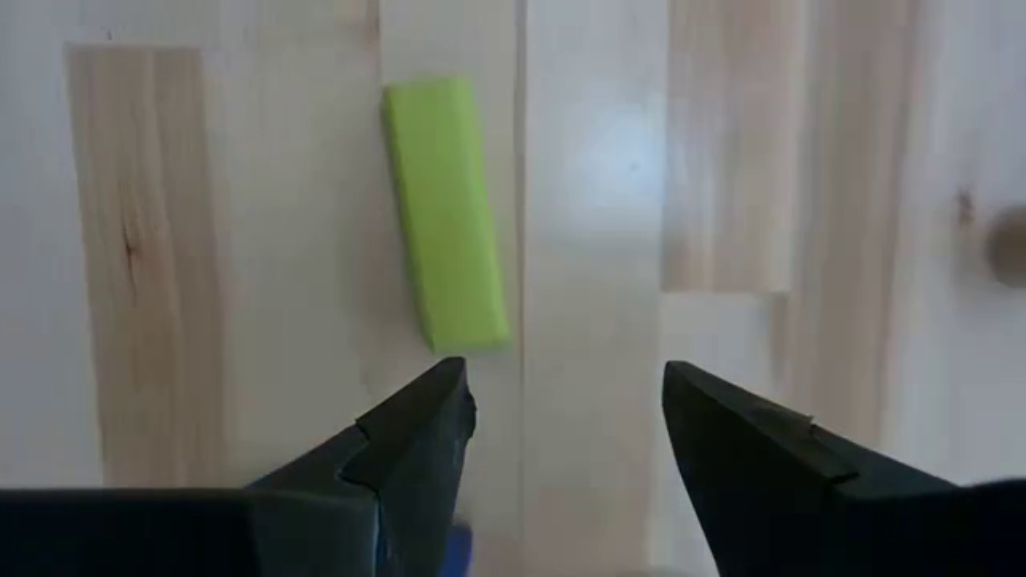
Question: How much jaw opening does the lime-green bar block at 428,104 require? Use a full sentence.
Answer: The true width of the lime-green bar block at 428,104 is 1.0 inches.

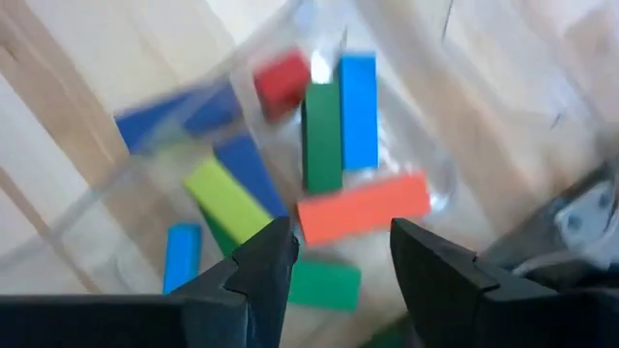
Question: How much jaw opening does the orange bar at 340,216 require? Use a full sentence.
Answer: The true width of the orange bar at 340,216 is 1.2 inches.

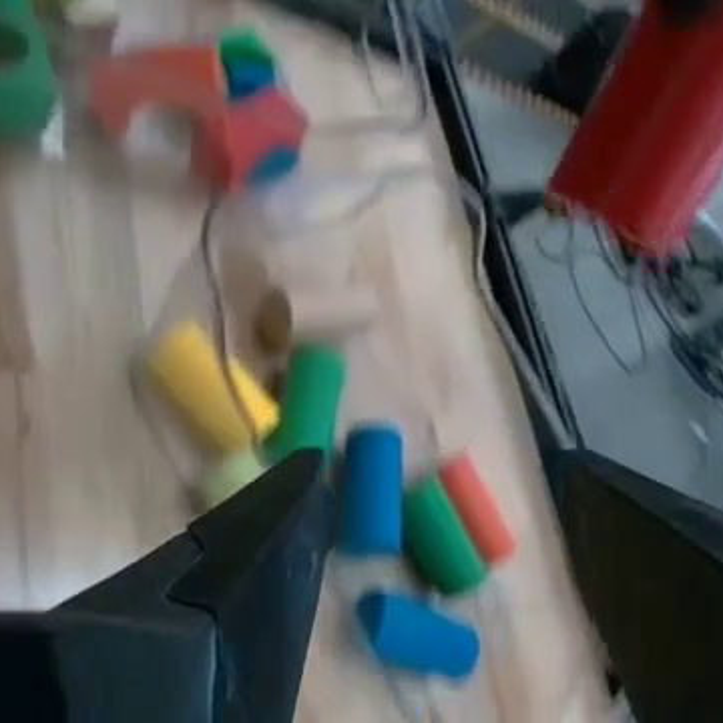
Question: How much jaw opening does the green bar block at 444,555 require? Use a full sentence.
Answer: The true width of the green bar block at 444,555 is 1.2 inches.

